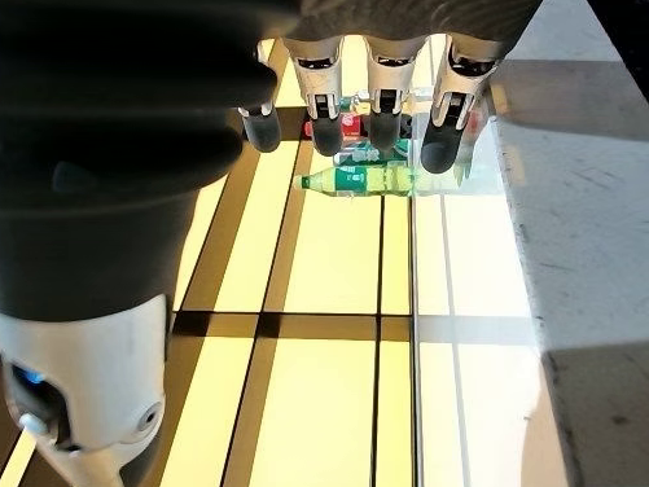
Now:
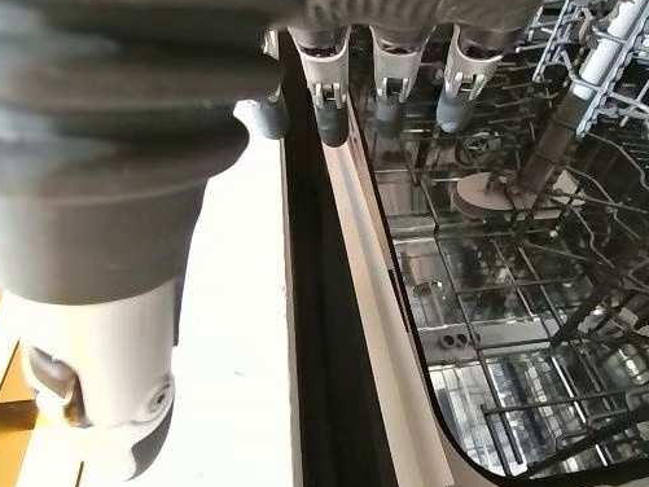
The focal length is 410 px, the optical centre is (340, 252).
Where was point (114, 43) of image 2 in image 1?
on the gripper
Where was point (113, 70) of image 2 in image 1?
on the gripper
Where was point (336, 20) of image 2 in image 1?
on the gripper
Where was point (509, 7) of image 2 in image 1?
on the gripper
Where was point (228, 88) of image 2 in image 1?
on the gripper
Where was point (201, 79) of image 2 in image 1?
on the gripper
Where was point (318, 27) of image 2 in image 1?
on the gripper
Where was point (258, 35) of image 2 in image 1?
on the gripper
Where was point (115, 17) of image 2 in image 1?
on the gripper
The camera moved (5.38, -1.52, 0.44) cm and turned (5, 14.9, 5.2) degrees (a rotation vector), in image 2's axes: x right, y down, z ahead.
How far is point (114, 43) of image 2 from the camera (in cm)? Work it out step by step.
In image 1: it moves with the camera, so can't triangulate
Estimated depth ≈ 4.8 cm
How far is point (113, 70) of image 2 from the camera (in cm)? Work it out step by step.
In image 1: it moves with the camera, so can't triangulate
Estimated depth ≈ 4.9 cm
